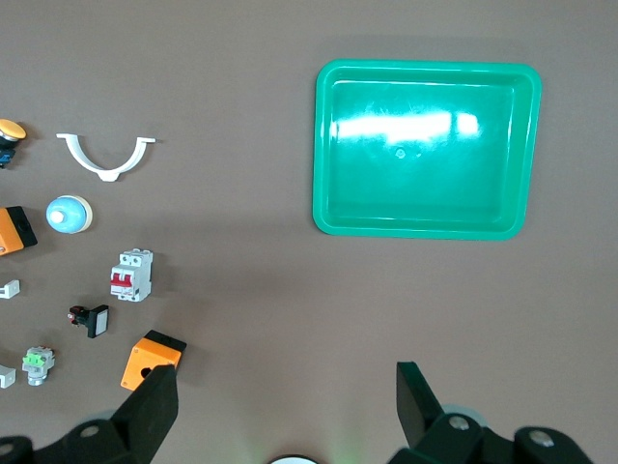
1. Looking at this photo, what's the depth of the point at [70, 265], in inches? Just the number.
25.5
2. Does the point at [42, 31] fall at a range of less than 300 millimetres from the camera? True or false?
false
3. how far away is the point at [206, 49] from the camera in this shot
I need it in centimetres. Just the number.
57.7
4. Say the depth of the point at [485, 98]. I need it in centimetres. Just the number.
57.5
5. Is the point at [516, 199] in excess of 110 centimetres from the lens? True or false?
false
